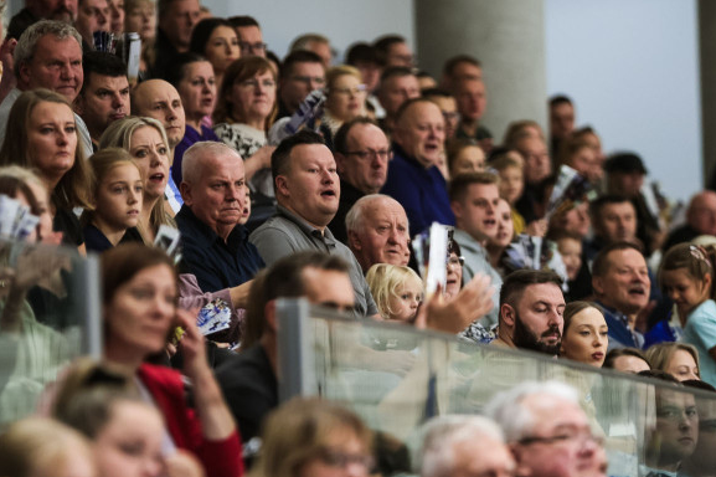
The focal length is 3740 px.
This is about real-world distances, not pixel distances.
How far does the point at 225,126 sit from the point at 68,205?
427 centimetres

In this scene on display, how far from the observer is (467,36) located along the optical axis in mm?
21807

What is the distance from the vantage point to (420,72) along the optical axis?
62.4 ft

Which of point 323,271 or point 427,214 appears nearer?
point 323,271

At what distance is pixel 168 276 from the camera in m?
7.61

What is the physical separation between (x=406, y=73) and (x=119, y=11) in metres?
2.38

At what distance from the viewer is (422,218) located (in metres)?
15.3

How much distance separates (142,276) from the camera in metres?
7.54

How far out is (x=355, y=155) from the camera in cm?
1393

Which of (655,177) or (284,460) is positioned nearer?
(284,460)

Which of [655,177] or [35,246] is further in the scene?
[655,177]

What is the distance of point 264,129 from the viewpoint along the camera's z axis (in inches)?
595

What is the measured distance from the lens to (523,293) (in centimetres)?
1207

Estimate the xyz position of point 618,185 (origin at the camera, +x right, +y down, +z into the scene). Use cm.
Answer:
(140, -28, 2012)

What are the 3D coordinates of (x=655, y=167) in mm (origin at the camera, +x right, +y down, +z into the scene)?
(2836, -680, 35578)

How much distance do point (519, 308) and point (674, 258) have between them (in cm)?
280

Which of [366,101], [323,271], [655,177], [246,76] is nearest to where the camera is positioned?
[323,271]

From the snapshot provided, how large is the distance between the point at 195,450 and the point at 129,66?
650 cm

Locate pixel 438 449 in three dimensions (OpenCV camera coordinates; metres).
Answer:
(0.16, 0.42, 7.45)

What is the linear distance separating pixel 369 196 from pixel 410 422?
4819 millimetres

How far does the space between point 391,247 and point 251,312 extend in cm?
410

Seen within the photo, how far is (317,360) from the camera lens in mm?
7650

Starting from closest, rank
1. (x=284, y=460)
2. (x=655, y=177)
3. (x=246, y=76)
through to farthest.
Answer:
(x=284, y=460) < (x=246, y=76) < (x=655, y=177)
